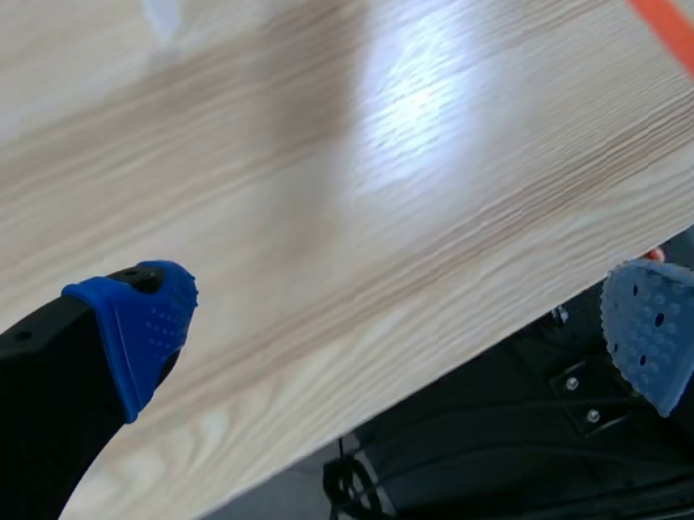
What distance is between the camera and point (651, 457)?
0.406 m

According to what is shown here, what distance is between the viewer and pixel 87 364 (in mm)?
82

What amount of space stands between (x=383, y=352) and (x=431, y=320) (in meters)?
0.026

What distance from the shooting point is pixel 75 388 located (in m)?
0.080

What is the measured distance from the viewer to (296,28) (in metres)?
0.271

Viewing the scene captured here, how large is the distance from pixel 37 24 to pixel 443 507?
17.03 inches

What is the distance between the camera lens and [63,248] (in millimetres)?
244

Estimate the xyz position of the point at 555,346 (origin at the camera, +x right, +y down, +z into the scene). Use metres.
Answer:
(0.179, 0.074, 0.437)

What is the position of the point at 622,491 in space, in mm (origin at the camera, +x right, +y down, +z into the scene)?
(204, 172, 372)

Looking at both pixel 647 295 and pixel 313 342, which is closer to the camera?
pixel 647 295

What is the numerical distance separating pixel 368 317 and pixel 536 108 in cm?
13.5

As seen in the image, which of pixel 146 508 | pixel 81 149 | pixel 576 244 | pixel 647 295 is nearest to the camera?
pixel 647 295

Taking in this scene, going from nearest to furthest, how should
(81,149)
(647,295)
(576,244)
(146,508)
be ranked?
1. (647,295)
2. (146,508)
3. (576,244)
4. (81,149)

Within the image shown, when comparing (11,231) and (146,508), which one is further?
(11,231)

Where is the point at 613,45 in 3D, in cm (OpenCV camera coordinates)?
(13.9, -11.2, 26.3)

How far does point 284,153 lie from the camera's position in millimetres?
253

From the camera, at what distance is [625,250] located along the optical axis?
235 mm

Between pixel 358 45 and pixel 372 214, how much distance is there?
0.094 meters

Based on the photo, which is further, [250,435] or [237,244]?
[237,244]

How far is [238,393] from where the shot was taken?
0.737 ft

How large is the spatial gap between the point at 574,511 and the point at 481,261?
0.258 meters

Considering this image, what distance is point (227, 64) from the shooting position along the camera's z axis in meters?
0.267
